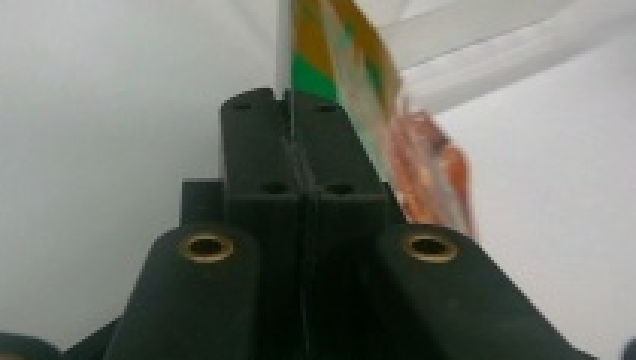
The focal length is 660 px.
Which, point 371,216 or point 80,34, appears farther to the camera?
point 80,34

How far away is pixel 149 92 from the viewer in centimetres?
29.4

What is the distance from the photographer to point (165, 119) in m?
0.288

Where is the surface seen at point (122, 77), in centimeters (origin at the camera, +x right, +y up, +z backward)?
(-9.0, 4.7, -29.3)

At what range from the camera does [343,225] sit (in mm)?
87

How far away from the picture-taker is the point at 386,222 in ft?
0.290

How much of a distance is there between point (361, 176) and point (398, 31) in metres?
0.222

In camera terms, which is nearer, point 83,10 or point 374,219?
point 374,219

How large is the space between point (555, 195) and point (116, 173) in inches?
8.46

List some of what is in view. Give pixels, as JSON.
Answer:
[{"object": "packet", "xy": [328, 40]}]

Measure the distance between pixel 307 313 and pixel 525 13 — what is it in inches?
13.71

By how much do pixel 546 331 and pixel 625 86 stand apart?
39.4cm

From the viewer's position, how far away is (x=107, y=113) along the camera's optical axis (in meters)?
0.278

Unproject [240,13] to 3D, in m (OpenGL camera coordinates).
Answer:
(-0.041, 0.087, -0.338)

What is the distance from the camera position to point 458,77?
14.65 inches

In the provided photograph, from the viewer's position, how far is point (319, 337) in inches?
3.52

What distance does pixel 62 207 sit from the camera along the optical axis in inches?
9.67

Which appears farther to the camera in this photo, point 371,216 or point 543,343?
point 371,216
